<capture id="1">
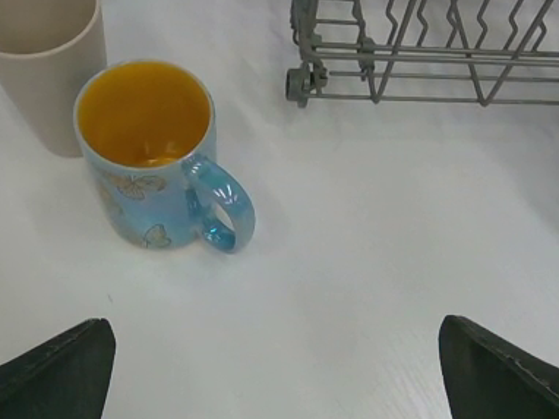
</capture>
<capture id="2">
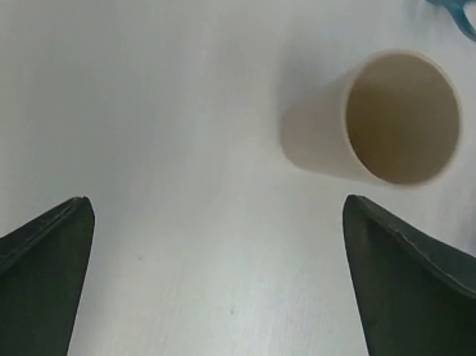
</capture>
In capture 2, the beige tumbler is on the right.
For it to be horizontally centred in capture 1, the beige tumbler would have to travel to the right.
